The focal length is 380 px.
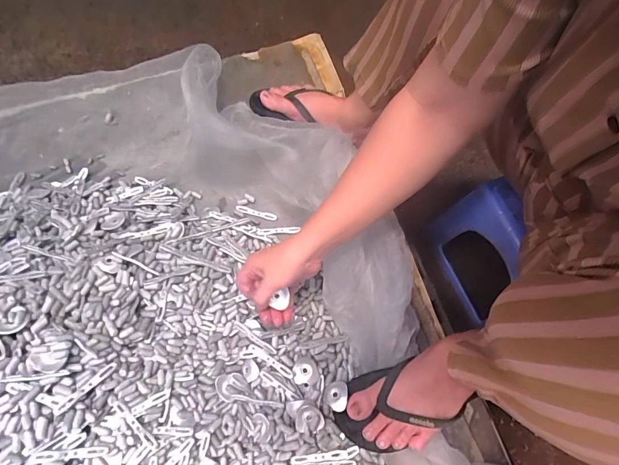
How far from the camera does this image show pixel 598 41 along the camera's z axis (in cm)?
22.3

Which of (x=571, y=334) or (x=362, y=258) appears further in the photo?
(x=362, y=258)

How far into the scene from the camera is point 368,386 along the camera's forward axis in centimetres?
49.6

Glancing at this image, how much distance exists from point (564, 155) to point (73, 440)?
1.771ft

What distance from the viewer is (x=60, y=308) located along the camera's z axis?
450mm

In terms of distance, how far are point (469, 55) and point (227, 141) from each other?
40.1 centimetres

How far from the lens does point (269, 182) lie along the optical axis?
2.054 feet

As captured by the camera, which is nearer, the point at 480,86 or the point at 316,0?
the point at 480,86

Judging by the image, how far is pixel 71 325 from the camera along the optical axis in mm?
445

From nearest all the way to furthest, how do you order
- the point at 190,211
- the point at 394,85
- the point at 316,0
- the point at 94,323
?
the point at 94,323
the point at 394,85
the point at 190,211
the point at 316,0

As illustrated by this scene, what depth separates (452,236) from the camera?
672mm

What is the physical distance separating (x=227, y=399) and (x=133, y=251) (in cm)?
23.7

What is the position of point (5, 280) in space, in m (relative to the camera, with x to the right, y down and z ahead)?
(-0.379, 0.060, 0.470)

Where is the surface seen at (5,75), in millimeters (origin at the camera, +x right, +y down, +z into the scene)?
(-710, -367, 884)

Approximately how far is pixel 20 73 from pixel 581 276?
1148 millimetres

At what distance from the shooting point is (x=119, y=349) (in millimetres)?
446

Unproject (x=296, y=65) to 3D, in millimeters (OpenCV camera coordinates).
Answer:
(-26, -336, 760)

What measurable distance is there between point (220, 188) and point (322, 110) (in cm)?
21.0

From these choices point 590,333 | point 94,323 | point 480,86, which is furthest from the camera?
point 94,323

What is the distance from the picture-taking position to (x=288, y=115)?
0.633 meters

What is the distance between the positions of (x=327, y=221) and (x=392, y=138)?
11.0cm

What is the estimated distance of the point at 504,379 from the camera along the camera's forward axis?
30.1 cm
